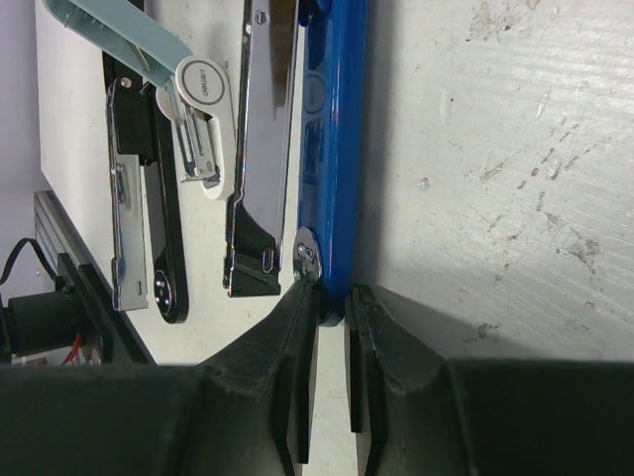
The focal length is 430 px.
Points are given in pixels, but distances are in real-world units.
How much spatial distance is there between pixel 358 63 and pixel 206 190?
0.384ft

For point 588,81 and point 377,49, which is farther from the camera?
point 377,49

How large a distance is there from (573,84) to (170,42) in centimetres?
17.2

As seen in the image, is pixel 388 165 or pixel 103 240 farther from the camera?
pixel 103 240

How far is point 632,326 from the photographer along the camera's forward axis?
88 mm

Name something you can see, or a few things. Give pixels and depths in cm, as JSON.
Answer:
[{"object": "black stapler", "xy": [164, 258], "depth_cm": 27.3}, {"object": "blue stapler", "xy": [336, 149], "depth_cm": 13.6}, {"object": "pale stapler", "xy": [192, 99], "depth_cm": 20.2}]

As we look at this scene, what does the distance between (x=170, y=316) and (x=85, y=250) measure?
0.872 feet

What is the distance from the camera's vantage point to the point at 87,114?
16.62 inches

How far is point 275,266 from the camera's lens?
162 mm

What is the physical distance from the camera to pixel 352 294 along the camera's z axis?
0.140 meters

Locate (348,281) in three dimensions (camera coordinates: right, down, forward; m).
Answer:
(0.011, 0.014, 0.143)

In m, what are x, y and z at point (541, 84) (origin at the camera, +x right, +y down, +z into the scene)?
(0.054, -0.036, 0.099)

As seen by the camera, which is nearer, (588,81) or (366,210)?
(588,81)

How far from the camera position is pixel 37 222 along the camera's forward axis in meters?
0.694

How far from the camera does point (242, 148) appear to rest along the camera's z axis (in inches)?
5.85

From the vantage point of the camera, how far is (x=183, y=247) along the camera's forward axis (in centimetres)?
27.2

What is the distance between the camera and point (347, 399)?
164mm
